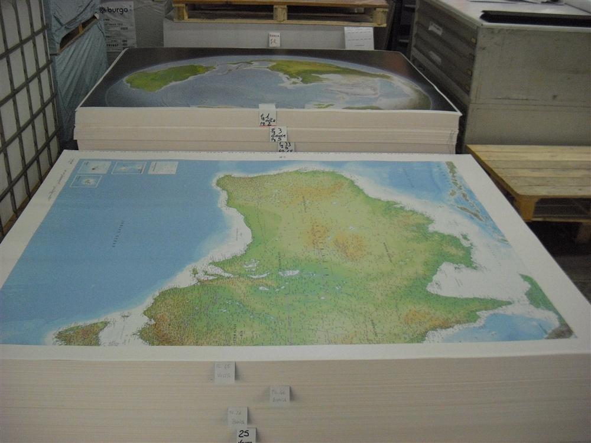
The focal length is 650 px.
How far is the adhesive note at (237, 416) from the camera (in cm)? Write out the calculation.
Endpoints: (237, 406), (237, 428)
Real span ≈ 5.9 cm
Span in the image = 428 − 406 = 22 px
Depth = focal length × real span ÷ span in the image = 650 × 5.9 ÷ 22 = 174.3 cm
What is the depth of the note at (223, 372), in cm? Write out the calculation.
Endpoints: (213, 372), (235, 372)
Real span ≈ 5.5 cm
Span in the image = 235 − 213 = 22 px
Depth = focal length × real span ÷ span in the image = 650 × 5.5 ÷ 22 = 162.5 cm
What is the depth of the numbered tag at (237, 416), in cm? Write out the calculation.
Endpoints: (237, 406), (237, 428)
Real span ≈ 5.9 cm
Span in the image = 428 − 406 = 22 px
Depth = focal length × real span ÷ span in the image = 650 × 5.9 ÷ 22 = 174.3 cm
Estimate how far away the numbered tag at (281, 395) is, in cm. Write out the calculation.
Endpoints: (269, 395), (290, 395)
Real span ≈ 5.7 cm
Span in the image = 290 − 269 = 21 px
Depth = focal length × real span ÷ span in the image = 650 × 5.7 ÷ 21 = 176.4 cm
